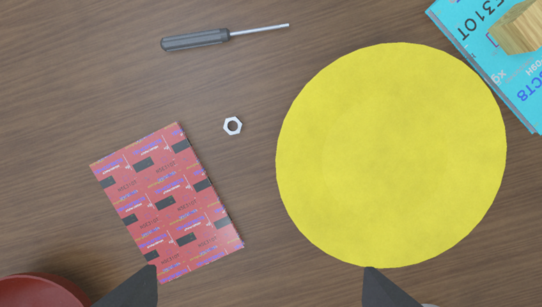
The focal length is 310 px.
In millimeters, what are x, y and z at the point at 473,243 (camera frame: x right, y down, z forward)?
(256, 113, 396)

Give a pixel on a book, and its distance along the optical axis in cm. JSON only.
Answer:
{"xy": [168, 203], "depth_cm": 37.7}

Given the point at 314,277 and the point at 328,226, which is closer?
the point at 328,226

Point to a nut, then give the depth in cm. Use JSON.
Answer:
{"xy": [228, 129], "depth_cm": 36.0}

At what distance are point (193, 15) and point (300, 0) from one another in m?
0.119

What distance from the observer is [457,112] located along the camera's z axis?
35.6cm

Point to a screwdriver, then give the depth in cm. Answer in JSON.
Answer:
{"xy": [208, 38], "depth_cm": 33.7}

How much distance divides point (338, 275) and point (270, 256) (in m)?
0.092

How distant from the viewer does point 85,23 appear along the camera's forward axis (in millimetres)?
349

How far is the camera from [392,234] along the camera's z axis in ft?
1.259

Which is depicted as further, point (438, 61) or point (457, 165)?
point (457, 165)

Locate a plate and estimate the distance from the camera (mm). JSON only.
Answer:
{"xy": [390, 155], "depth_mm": 371}

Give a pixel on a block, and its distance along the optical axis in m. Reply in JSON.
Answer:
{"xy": [519, 28], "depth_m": 0.302}

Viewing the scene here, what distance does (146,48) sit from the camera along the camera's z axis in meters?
0.354

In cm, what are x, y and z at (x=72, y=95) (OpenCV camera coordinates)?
(-22.9, -6.7, 36.3)

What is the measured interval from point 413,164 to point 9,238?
0.508 meters

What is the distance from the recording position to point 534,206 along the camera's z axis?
1.270 ft

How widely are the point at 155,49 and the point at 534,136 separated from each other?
45.1 centimetres

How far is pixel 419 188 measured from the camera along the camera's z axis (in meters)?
0.379

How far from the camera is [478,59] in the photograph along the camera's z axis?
0.343m

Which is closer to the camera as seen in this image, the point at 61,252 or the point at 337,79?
the point at 337,79

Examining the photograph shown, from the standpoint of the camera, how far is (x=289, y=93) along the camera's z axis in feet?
1.189
